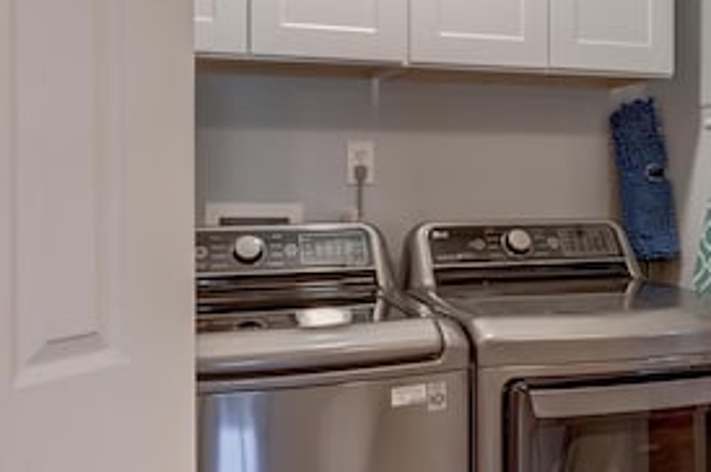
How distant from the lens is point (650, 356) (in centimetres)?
161

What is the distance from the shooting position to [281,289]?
2.01 metres

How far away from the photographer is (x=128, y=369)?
3.27 ft

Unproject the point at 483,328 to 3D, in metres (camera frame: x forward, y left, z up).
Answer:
(1.58, -0.26, -0.18)

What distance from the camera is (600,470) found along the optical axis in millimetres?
1653

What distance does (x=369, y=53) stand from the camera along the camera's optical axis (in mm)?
1980

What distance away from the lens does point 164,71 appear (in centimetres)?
101

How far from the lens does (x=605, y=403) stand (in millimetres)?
1592

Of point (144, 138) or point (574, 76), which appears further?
point (574, 76)

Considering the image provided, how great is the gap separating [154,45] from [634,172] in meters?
1.73

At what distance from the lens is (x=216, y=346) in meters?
1.45

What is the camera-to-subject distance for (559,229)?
2246 millimetres

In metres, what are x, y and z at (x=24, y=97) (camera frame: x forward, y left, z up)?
(0.87, 0.35, 0.15)

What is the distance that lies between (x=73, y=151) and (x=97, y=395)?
282 mm

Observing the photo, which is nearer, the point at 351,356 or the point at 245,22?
the point at 351,356

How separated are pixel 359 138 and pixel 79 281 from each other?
1.43 m

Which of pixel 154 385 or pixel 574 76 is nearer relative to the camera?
pixel 154 385

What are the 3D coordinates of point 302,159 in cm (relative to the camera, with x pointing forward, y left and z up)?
(226, 14, 22)

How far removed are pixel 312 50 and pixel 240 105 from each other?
0.35 metres

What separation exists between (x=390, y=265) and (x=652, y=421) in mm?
773

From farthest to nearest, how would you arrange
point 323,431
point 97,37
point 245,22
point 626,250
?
point 626,250
point 245,22
point 323,431
point 97,37

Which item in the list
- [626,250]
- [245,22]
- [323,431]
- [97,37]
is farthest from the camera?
[626,250]

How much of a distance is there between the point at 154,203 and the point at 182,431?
0.30 metres
